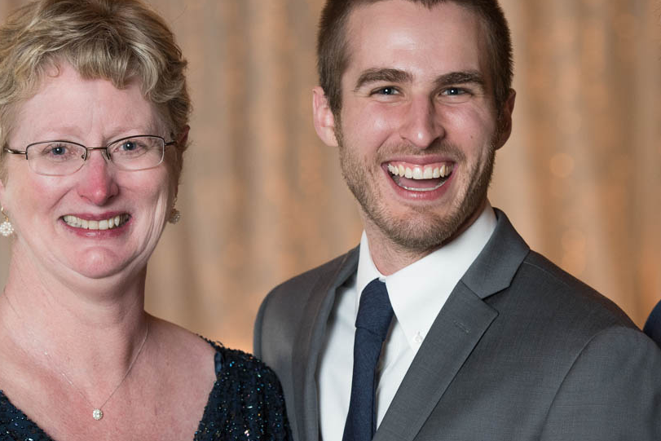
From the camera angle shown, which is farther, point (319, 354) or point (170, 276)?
point (170, 276)

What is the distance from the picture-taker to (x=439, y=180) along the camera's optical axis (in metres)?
2.30

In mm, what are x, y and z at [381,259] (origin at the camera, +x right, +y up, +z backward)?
(90, -70, -2370)

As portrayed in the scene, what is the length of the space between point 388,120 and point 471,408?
540 millimetres

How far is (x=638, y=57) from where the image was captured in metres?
8.33

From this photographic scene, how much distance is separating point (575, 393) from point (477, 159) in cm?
50

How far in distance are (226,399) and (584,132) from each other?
20.8 ft

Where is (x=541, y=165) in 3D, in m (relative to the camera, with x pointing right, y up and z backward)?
(1.33, 0.35, -8.37)

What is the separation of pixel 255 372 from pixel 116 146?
49 centimetres

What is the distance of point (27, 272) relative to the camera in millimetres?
2225

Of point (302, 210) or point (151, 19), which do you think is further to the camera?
point (302, 210)

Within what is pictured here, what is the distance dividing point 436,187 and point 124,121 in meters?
0.53

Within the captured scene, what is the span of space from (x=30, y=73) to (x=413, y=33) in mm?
635

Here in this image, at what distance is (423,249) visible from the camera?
2.31 metres

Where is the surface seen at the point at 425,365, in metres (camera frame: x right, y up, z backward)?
(0.15, -0.24, -2.14)

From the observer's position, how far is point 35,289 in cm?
222

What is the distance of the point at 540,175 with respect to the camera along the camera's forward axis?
27.4ft

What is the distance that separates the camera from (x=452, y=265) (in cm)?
231

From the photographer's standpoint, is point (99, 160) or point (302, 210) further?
point (302, 210)

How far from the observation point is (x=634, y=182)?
27.5ft

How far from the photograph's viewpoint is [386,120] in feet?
7.62
